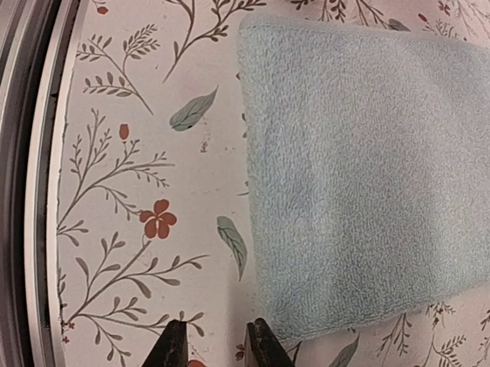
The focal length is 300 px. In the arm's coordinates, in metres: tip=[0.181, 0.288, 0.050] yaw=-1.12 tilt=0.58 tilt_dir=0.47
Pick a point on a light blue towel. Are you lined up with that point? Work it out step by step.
Light blue towel: at (369, 119)
Spot straight below the gripper: (217, 299)
Offset right in the picture ≈ 0.080 m
Offset up in the picture ≈ 0.086 m
Picture right, in the arm's axes = (cos(yaw), sin(yaw)) = (cos(-1.12), sin(-1.12)) = (0.436, -0.900)
Picture up, in the arm's axes = (-sin(yaw), cos(yaw)) = (0.900, 0.436)
Move = offset right · picture right + offset up · picture up = 0.080 · (0.436, -0.900) + 0.086 · (0.900, 0.436) = (0.112, -0.035) m
New position = tip + move = (0.181, 0.288) + (0.112, -0.035) = (0.293, 0.253) m
Length of the move = √(0.112² + (-0.035)²) = 0.117 m
Lined up (within 0.02 m)? 0.117 ≥ 0.02, so no
